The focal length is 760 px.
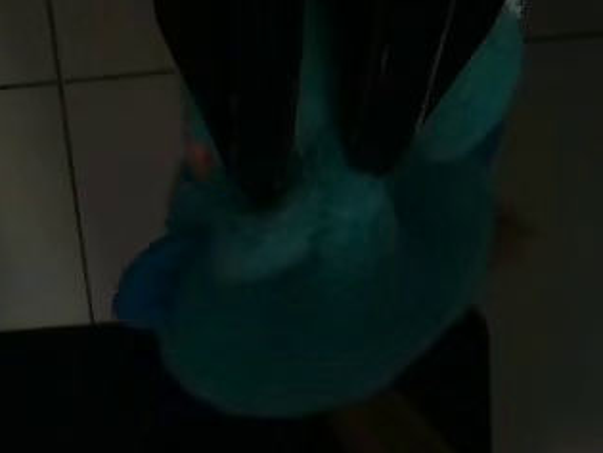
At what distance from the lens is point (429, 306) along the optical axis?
116 mm

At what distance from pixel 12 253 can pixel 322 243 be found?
2.154ft

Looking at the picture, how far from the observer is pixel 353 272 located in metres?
0.11

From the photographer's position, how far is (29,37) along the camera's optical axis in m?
0.65

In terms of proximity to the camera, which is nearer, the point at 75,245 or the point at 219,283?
the point at 219,283

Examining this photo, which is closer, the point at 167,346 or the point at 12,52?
the point at 167,346

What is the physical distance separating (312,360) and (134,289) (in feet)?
0.10

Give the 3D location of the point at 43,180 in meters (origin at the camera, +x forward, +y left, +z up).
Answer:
(0.684, 0.236, 0.042)

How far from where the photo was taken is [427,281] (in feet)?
0.38

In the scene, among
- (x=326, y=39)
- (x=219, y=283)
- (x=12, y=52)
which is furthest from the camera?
(x=12, y=52)

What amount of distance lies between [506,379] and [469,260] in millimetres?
666

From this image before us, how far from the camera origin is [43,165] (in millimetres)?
680

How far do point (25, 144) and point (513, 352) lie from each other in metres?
0.49

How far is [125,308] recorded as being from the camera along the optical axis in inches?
4.69

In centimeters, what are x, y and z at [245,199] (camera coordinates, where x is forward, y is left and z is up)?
(9.8, 0.7, 0.3)

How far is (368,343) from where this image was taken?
0.376 feet

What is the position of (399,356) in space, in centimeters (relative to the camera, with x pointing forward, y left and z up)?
(11.8, -1.5, -2.0)

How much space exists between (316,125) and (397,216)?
0.94 inches

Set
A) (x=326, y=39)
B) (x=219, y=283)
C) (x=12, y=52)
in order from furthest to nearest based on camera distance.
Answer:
(x=12, y=52) → (x=219, y=283) → (x=326, y=39)

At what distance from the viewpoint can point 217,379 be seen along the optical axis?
0.387ft

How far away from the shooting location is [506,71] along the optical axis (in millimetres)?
103

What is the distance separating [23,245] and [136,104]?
0.17 m
